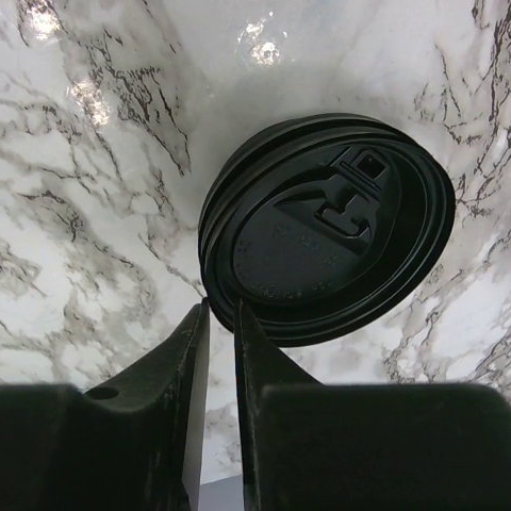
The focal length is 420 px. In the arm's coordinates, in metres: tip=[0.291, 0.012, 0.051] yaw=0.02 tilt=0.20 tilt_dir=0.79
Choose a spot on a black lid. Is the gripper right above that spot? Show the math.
Black lid: pixel (326, 220)
Going straight down, the gripper lands at: (216, 286)
Offset right in the image ≈ 0.043 m
Offset up in the image ≈ 0.018 m
Image right, in the arm's axes = (cos(yaw), sin(yaw)) = (cos(0.02), sin(0.02)) = (1.000, 0.020)
Image up, in the arm's axes = (-sin(yaw), cos(yaw)) = (-0.020, 1.000)
Move = offset right × image right + offset up × image up = 0.043 × (1.000, 0.020) + 0.018 × (-0.020, 1.000) = (0.043, 0.019) m
New position = tip + move = (0.291, 0.012) + (0.043, 0.019) = (0.334, 0.031) m
Distance to move = √(0.043² + 0.019²) = 0.047 m
Lined up (within 0.02 m)? 0.047 ≥ 0.02, so no
